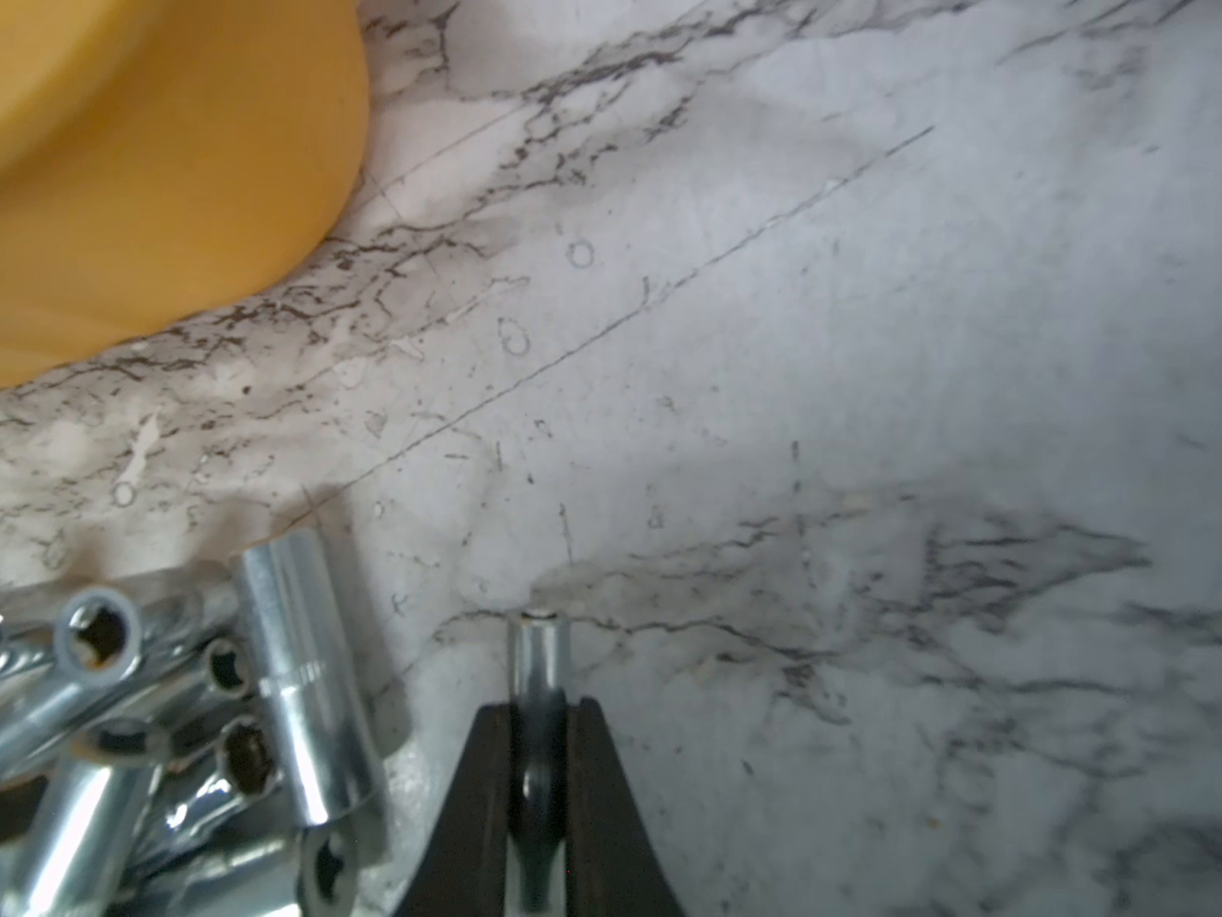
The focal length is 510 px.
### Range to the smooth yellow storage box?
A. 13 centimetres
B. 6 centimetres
B

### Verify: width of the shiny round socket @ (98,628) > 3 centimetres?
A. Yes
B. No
B

